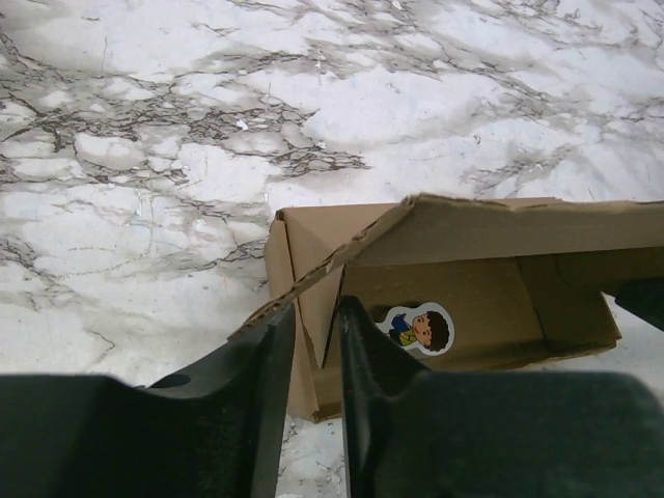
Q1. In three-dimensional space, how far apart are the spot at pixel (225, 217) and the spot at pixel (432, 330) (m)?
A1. 0.14

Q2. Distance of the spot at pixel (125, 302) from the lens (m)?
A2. 0.21

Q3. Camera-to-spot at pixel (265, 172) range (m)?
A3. 0.27

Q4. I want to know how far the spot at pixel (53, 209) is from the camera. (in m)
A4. 0.22

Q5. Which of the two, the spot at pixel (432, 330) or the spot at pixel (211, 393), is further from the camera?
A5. spot at pixel (432, 330)

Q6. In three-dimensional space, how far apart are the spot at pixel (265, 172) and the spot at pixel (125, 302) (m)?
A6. 0.11

